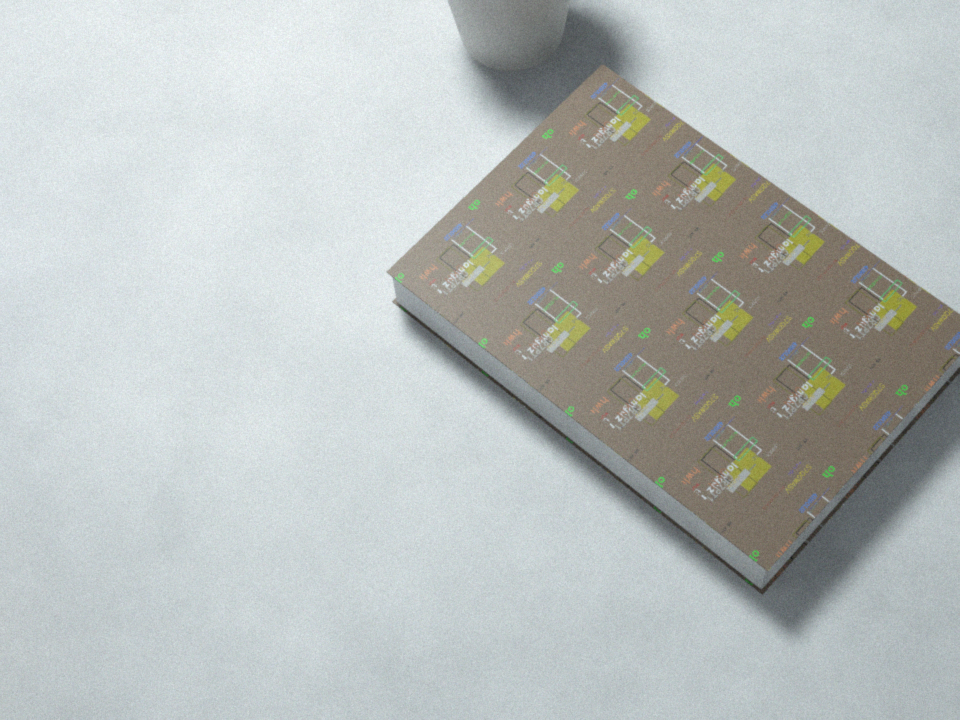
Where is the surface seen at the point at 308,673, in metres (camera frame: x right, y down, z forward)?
(-0.081, 0.148, 0.943)

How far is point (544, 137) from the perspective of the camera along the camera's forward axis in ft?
3.399

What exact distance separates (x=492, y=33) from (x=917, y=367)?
28.5 cm

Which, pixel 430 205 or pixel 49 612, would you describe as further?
pixel 430 205

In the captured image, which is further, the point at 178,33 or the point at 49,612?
the point at 178,33

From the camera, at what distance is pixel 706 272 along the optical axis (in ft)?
3.262

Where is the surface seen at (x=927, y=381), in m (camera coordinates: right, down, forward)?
(0.215, 0.010, 0.961)

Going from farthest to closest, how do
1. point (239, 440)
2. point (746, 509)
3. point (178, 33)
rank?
point (178, 33), point (239, 440), point (746, 509)

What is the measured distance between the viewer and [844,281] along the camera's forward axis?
0.988 m

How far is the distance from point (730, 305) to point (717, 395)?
0.050m

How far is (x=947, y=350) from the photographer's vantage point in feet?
3.175

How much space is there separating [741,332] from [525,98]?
0.647 ft

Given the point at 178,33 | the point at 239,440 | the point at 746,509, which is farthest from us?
the point at 178,33

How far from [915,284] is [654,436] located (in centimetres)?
15.3

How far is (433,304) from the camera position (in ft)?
3.262

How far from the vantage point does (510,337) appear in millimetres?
984

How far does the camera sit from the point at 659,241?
3.294 ft

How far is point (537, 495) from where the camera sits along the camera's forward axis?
97.9 cm

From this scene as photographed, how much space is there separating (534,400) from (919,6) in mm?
324

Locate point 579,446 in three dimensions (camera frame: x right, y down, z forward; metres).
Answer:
(0.049, 0.043, 0.989)

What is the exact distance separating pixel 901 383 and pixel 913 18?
0.798 ft

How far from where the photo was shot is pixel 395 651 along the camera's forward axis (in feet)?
3.104
